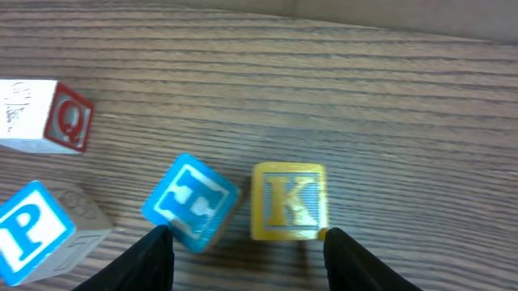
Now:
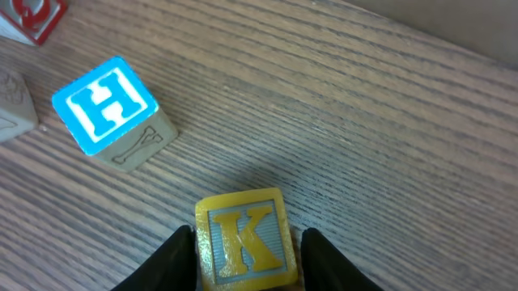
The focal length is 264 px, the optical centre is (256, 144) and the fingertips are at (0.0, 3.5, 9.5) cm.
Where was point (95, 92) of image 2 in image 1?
[176, 193]
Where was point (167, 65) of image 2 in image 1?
[207, 133]
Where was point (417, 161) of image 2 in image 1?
[453, 153]
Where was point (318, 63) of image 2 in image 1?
[340, 90]
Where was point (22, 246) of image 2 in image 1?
out of view
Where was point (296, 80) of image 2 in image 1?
[327, 112]
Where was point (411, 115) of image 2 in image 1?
[435, 113]
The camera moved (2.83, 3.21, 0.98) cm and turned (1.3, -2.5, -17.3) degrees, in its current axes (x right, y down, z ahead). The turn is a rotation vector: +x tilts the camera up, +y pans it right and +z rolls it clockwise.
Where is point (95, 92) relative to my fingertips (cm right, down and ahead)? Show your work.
In image 1: (176, 193)
Lens distortion: small
Corrected for the turn = (176, 193) rotated by (-1.3, 2.5, 17.3) degrees = (176, 174)
Shift in y = 174 − 92 = 82 px
Pixels from centre = 174 − 144 = 30 px
Depth = (focal length × move down − pixels from centre × move ahead) / shift = (264 × 3.21 − 30 × 0.98) / 82 = (847.44 − 29.4) / 82 = 818.04 / 82 = 10.0 cm
Right of the camera = (x − centre x) × depth / focal length = (95 − 256) × 10.0 / 264 = -6.1 cm
Down from the camera = (y − centre y) × depth / focal length = (92 − 144) × 10.0 / 264 = -2.0 cm
Offset = (right, down, depth) − fingertips = (-6.1, -2.0, 10.0) − (0.0, 3.5, 9.5) = (-6.1, -5.5, 0.5) cm
Is that point where the fingertips would close? no
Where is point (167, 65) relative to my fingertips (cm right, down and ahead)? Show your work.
In image 1: (207, 133)
Lens distortion: small
Corrected for the turn = (207, 133) rotated by (-1.3, 2.5, 17.3) degrees = (223, 127)
Shift in y = 127 − 65 = 62 px
Pixels from centre = 127 − 144 = -17 px
Depth = (focal length × move down − pixels from centre × move ahead) / shift = (264 × 3.21 − (-17) × 0.98) / 62 = (847.44 − (-16.66)) / 62 = 864.1 / 62 = 13.9 cm
Right of the camera = (x − centre x) × depth / focal length = (167 − 256) × 13.9 / 264 = -4.7 cm
Down from the camera = (y − centre y) × depth / focal length = (65 − 144) × 13.9 / 264 = -4.2 cm
Offset = (right, down, depth) − fingertips = (-4.7, -4.2, 13.9) − (0.0, 3.5, 9.5) = (-4.7, -7.7, 4.4) cm
Is that point where the fingertips would close? no
